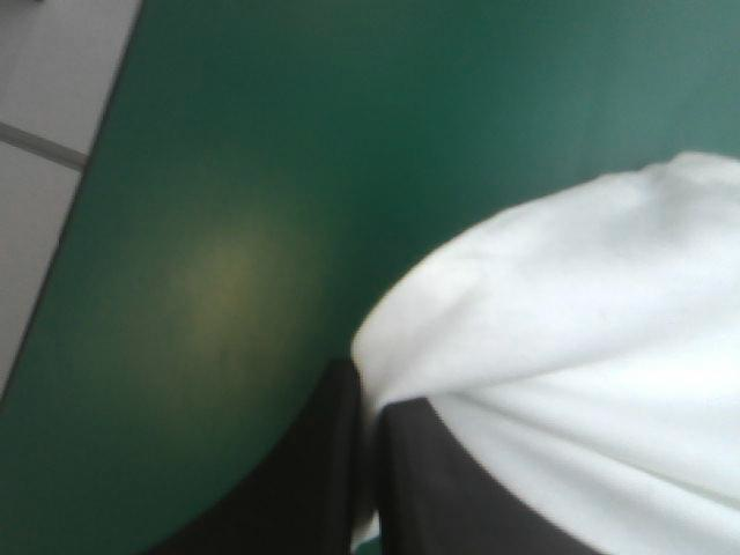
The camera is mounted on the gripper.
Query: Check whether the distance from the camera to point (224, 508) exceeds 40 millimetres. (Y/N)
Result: Y
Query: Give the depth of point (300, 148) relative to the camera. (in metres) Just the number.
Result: 0.228
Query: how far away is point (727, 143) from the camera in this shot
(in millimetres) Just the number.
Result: 207
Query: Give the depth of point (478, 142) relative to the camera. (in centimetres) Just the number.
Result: 21.9
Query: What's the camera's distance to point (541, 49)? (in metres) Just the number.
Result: 0.217
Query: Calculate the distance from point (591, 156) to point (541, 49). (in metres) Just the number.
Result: 0.045
